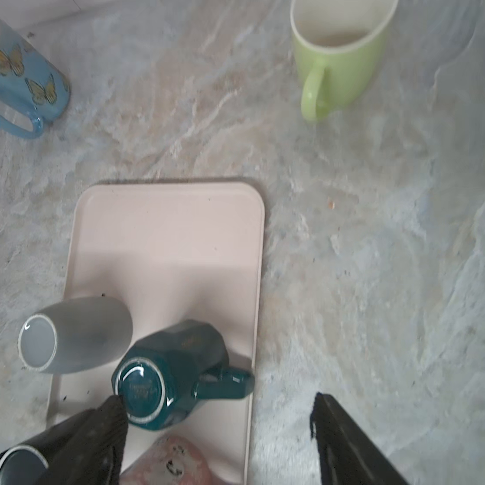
Suppose the grey ceramic mug located at (75, 336) gets packed so it sits right over the butterfly mug located at (0, 63). In the photo, does the grey ceramic mug located at (75, 336) move right or left?
left
Suppose the butterfly mug located at (0, 63) gets bumped leftward in the photo. Does that move it toward the centre?
no
If someone at the camera is told to take the leftmost of the two, which do they pick, the grey ceramic mug located at (75, 336) or the handle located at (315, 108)?
the grey ceramic mug
To tow the light green mug located at (344, 1) closer to the centre of the photo, which side of it should the rope be tied to, right or left?
left
